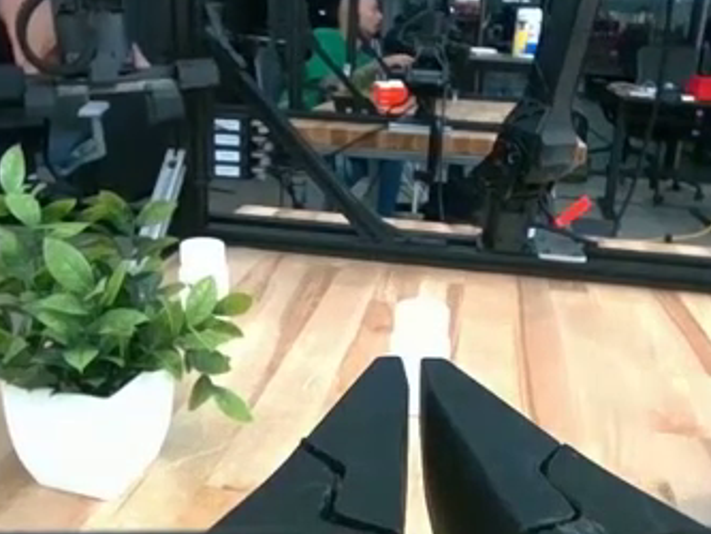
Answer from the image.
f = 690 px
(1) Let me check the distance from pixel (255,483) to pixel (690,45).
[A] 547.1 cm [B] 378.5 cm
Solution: B
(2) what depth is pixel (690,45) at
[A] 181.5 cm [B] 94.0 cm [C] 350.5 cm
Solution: C
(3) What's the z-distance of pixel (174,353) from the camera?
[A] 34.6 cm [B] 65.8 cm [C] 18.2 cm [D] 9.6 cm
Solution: A
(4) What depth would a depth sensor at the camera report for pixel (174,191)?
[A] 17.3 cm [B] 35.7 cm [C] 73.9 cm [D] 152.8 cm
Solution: C
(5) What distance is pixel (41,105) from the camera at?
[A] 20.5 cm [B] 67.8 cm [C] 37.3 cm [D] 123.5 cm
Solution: C
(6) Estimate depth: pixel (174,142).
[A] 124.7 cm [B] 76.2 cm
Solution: B
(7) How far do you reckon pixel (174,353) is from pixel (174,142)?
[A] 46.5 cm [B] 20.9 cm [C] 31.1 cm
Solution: A
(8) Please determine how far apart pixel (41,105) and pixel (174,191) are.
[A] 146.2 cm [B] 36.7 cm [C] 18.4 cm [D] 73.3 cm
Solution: B
